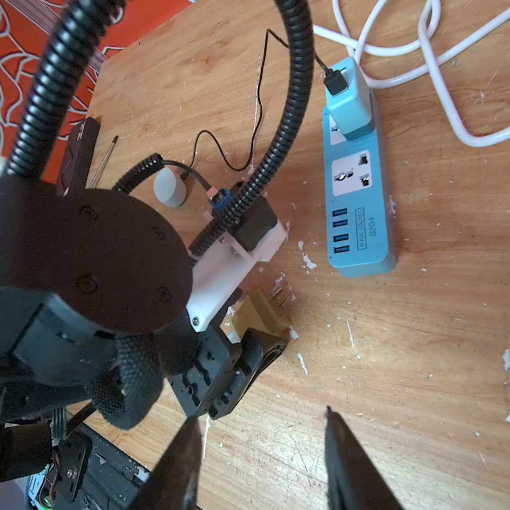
Prompt: Cropping in from just one edge, from which edge, top or bottom, would the blue strip at (359, 221) survive longer than the blue charger at (348, 101)? Return JSON.
Response: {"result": "top"}

Prompt: To put the blue charger at (348, 101) at the image centre by turning the camera, should the camera turn left or right? Return JSON.
Response: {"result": "right"}

